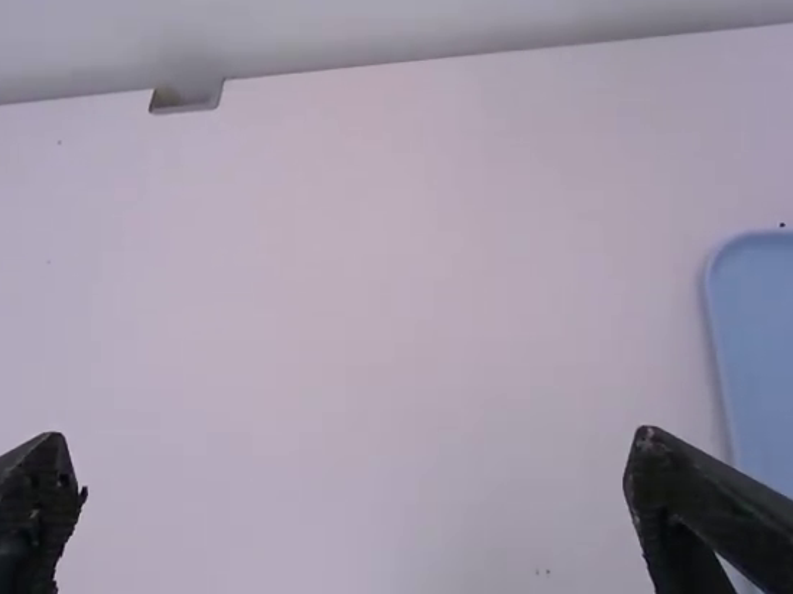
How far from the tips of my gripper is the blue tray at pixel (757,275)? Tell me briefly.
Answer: About 0.316m.
